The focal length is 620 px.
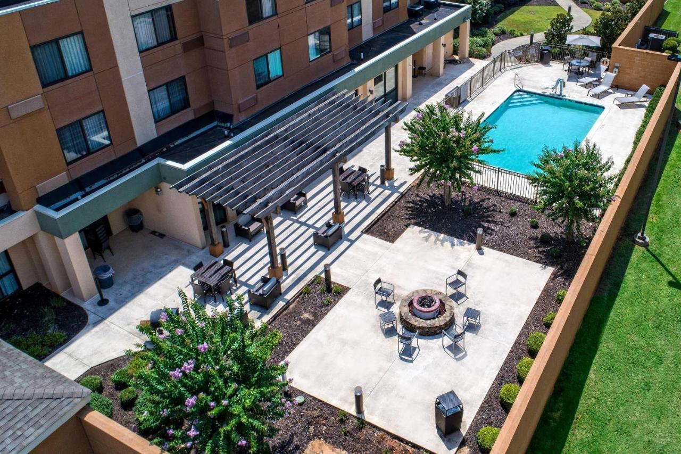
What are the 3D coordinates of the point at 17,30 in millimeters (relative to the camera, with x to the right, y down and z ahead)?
(-9278, -5660, 17953)

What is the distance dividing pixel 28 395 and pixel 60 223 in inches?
276

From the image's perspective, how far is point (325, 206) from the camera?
86.5ft

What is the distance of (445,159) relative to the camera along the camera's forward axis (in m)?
24.3

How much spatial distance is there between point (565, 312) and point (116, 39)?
1658cm

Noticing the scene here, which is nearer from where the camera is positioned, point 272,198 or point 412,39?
point 272,198

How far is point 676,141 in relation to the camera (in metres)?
30.2

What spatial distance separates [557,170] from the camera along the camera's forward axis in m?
22.3

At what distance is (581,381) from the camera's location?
18312 millimetres

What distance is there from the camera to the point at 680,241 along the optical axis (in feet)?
78.2

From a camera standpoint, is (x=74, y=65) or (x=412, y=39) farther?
(x=412, y=39)

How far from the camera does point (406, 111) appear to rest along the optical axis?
3350 cm

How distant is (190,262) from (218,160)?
13.3 ft

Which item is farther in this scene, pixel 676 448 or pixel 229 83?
pixel 229 83

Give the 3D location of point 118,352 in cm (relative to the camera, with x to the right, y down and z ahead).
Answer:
(-697, 394, 1959)

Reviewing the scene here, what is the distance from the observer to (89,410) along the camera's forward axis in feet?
49.6

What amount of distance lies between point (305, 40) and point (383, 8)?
882 cm

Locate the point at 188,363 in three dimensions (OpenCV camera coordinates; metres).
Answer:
(-3.31, 2.95, 13.54)

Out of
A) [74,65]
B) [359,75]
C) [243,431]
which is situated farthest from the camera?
[359,75]

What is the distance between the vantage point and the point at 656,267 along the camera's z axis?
22.5 m

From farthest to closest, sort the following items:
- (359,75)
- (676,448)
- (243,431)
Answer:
(359,75) > (676,448) > (243,431)

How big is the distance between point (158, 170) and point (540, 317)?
14051 mm

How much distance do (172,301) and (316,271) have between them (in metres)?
5.18
